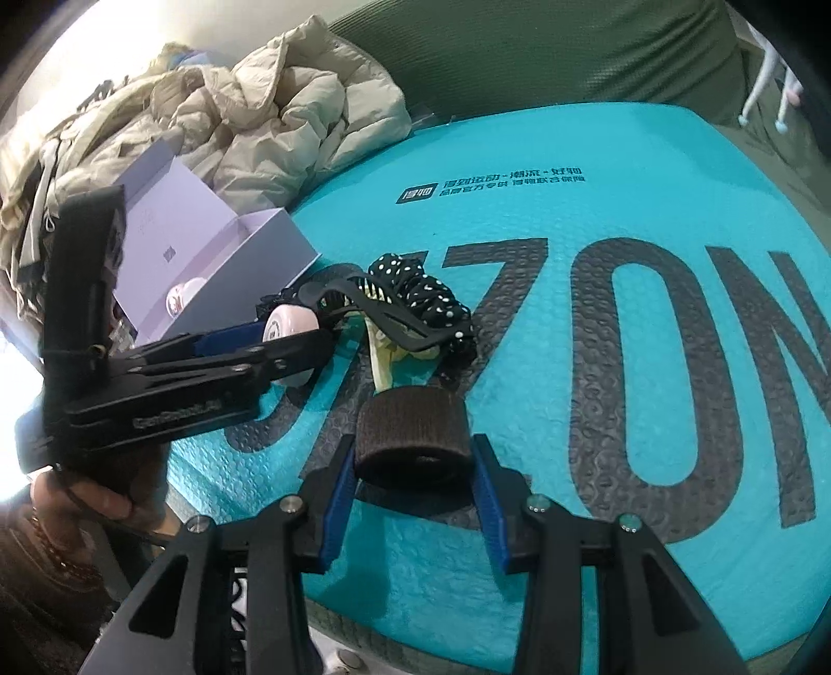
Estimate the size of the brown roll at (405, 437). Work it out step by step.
Real size ≈ 3.9 cm
Edges: (356, 437), (470, 437)
Size in pixels = 470 - 356 = 114 px
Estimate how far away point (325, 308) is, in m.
0.180
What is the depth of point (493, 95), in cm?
41.0
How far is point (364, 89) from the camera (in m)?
0.422
